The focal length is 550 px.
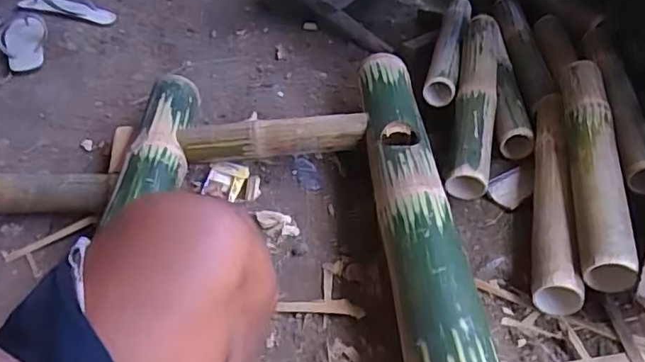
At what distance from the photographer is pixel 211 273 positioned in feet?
1.05

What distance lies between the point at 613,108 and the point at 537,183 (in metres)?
0.20

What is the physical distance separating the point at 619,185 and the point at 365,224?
403mm

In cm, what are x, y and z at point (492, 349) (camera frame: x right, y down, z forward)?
(19.2, 19.0, 61.1)

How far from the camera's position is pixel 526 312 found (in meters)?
0.78

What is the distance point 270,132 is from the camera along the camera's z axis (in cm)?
99.3

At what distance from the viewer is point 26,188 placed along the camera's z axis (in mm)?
976

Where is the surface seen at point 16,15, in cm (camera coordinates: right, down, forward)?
(-85.9, -46.8, 159.2)

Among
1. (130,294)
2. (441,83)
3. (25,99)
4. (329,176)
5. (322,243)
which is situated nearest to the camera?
(130,294)

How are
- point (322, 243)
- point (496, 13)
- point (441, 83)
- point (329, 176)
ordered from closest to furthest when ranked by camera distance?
point (322, 243), point (329, 176), point (441, 83), point (496, 13)

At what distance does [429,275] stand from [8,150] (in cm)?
88.0

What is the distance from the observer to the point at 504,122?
106.7cm

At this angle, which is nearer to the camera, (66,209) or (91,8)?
(66,209)

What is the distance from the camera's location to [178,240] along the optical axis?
323mm

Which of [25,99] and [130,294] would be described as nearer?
[130,294]

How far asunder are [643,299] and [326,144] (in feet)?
1.85

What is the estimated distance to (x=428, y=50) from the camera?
1.49 meters

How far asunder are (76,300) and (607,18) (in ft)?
4.37

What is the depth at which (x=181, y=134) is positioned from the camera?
1.01 meters

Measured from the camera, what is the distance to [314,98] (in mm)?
1265

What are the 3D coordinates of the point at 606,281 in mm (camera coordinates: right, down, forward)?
(388, 138, 728)

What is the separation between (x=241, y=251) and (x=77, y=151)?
919 millimetres
